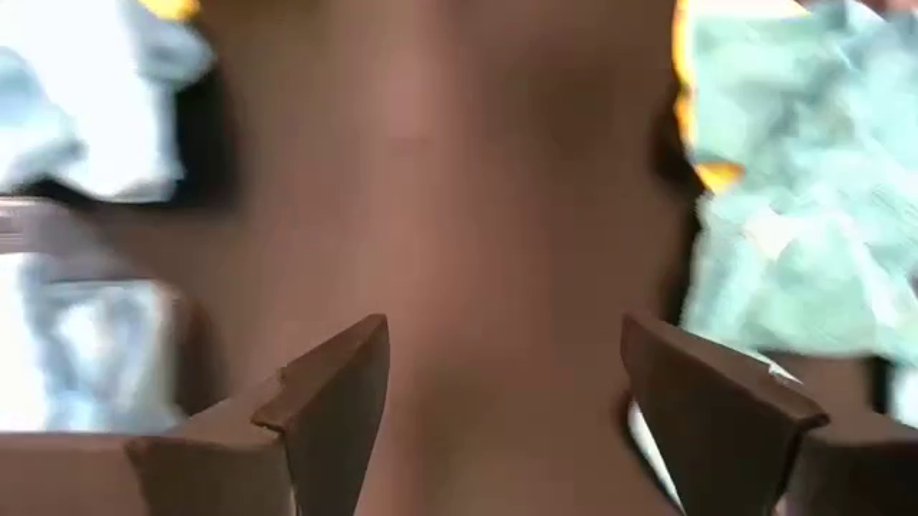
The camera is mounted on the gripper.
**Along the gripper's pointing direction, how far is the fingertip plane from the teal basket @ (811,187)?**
18.0 centimeters.

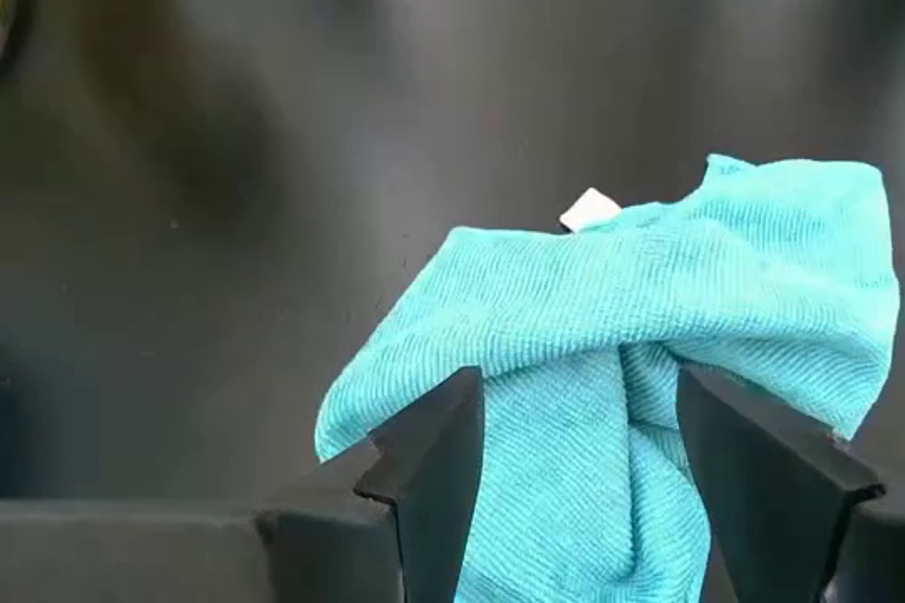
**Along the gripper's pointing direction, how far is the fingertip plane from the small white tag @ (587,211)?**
12.6 centimeters.

